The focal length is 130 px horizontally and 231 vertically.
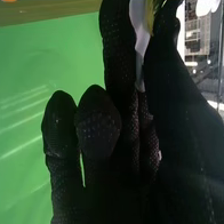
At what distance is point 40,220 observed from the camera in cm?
119.1

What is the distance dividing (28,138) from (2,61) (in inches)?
13.68

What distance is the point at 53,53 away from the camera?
3.256ft

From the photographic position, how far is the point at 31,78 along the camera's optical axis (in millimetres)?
952

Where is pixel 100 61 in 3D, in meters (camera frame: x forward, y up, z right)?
(1.186, 0.263, -0.110)

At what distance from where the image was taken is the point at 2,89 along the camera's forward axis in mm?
882

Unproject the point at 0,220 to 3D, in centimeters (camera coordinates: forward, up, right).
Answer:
(102.5, -47.5, -87.1)

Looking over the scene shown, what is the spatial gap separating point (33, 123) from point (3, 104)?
0.640 feet

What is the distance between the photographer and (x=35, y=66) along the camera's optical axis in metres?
0.954

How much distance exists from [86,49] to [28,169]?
726 millimetres

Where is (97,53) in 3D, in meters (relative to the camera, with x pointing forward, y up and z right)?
(1.164, 0.299, -0.128)

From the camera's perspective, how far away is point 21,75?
0.920 meters

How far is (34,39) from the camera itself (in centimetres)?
92.4

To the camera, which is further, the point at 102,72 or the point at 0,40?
the point at 102,72

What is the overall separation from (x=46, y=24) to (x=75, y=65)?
0.861ft

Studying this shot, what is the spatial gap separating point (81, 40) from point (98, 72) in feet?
0.723

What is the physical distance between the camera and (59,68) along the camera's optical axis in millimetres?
1034

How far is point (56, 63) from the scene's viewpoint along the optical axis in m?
1.016

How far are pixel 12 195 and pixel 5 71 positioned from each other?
21.40 inches
